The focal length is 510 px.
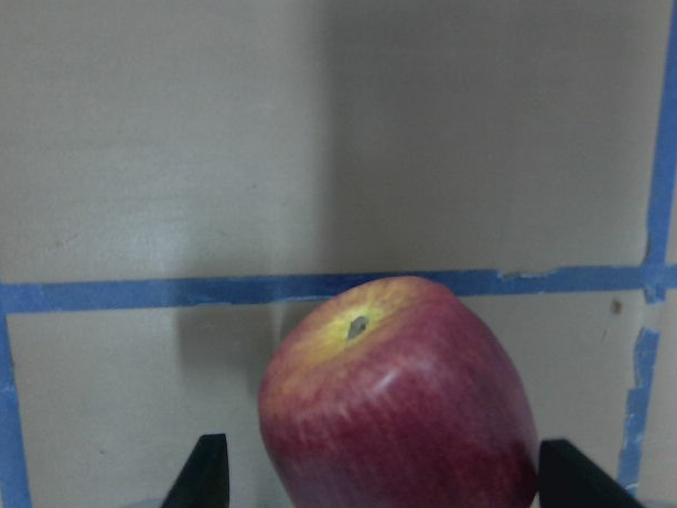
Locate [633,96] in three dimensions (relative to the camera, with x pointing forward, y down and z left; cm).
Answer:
(18.0, -5.6, -10.4)

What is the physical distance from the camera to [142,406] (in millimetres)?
182

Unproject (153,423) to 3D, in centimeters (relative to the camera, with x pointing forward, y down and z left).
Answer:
(18.4, 6.1, 6.7)

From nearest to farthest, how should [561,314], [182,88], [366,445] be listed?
[366,445] → [182,88] → [561,314]

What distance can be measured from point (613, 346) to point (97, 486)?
0.665ft

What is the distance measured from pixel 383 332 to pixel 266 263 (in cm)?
5.6

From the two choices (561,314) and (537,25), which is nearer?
(537,25)

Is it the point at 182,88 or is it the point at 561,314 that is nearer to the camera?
the point at 182,88

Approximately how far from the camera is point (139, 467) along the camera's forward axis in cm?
18.7

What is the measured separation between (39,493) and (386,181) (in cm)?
16.8

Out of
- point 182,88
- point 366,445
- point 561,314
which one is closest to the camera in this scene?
point 366,445

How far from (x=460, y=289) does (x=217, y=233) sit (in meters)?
0.09

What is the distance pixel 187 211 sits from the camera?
17.1 centimetres

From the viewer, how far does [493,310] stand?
0.626 ft

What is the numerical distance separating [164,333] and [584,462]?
134 millimetres

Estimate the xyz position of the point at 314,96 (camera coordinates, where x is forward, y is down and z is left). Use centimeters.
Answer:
(16.8, -5.2, 0.8)

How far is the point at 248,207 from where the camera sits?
17.3cm

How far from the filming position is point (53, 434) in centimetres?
18.1

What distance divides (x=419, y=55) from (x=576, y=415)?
0.15 m

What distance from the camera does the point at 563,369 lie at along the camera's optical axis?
0.654 ft

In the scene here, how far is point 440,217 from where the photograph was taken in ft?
0.59

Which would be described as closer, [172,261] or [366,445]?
[366,445]

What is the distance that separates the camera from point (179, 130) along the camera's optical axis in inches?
6.51
